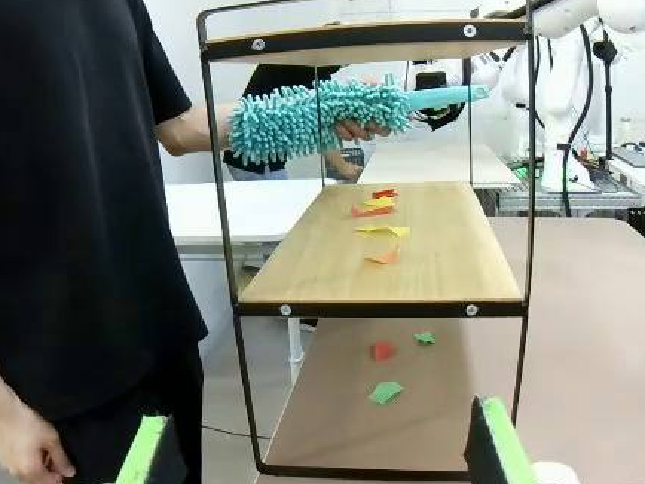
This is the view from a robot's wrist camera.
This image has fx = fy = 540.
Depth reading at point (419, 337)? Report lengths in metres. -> 0.635
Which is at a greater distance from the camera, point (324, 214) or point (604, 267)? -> point (604, 267)
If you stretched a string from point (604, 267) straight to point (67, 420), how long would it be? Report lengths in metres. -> 0.810
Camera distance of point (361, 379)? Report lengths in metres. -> 0.560
